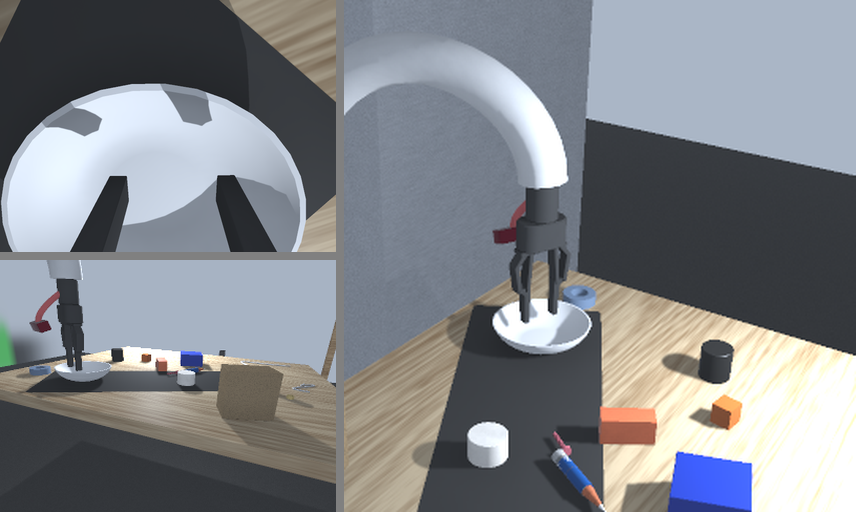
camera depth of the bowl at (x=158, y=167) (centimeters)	15.3
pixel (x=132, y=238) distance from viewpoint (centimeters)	17.2
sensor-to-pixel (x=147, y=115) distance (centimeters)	13.2
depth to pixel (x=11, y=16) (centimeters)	12.8
